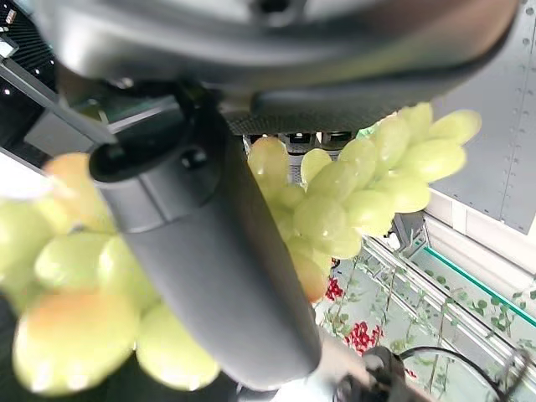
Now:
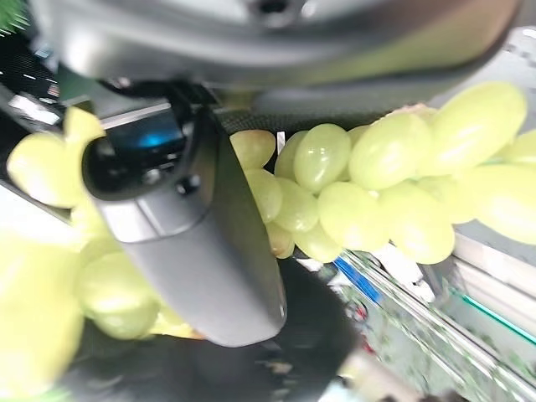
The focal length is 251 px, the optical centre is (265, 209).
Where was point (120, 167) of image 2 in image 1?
on the gripper
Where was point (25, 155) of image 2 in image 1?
moved
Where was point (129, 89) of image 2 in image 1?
on the gripper
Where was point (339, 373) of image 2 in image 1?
hidden
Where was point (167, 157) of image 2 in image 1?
moved
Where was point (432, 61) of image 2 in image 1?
on the gripper
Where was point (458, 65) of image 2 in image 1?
on the gripper
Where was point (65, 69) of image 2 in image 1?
on the gripper
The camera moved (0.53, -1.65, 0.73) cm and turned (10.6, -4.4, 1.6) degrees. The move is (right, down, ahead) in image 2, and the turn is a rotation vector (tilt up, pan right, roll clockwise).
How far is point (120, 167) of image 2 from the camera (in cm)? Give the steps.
Same point in image 1: it moves with the camera, so can't triangulate
Estimated depth ~ 5.3 cm
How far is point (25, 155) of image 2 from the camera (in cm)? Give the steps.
Same point in image 1: it moved, so can't triangulate
Estimated depth ~ 8.9 cm
